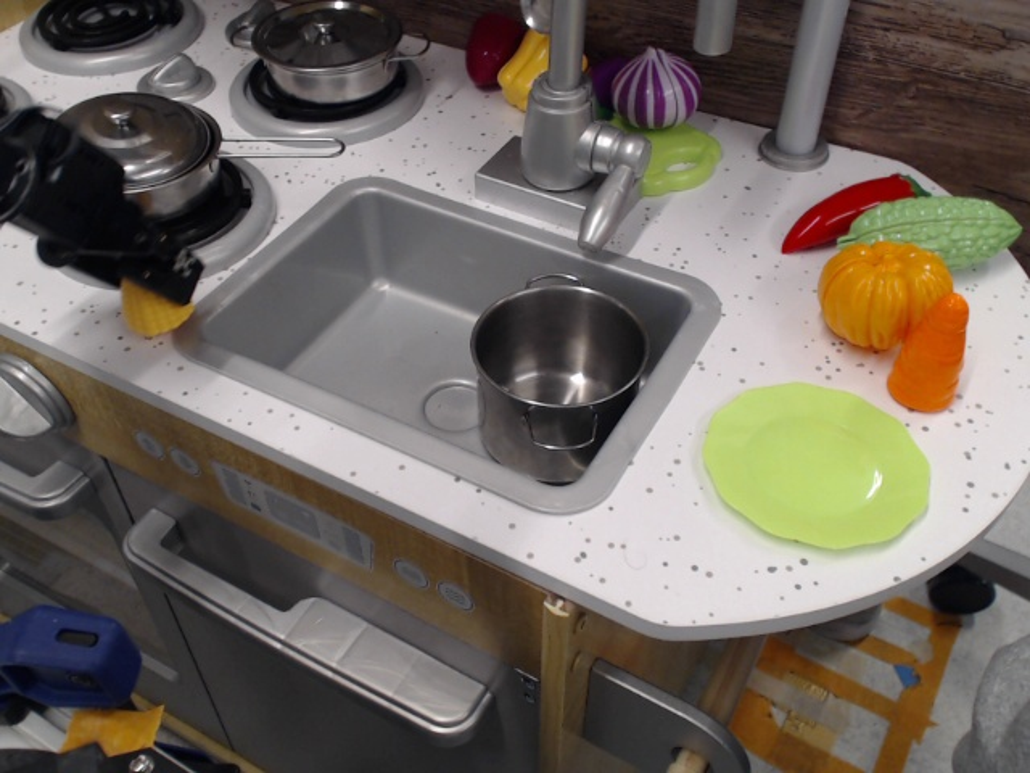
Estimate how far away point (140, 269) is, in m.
0.47
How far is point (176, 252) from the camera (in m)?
0.47
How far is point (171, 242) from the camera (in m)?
0.48
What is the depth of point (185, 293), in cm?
50.2
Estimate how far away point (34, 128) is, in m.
0.43
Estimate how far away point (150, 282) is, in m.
0.47
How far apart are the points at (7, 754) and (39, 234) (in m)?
0.28
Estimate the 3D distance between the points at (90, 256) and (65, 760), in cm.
35.4
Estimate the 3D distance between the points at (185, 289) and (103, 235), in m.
0.06
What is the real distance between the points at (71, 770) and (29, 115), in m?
0.33
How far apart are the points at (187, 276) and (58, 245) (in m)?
0.06
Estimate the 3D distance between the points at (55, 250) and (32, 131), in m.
0.07
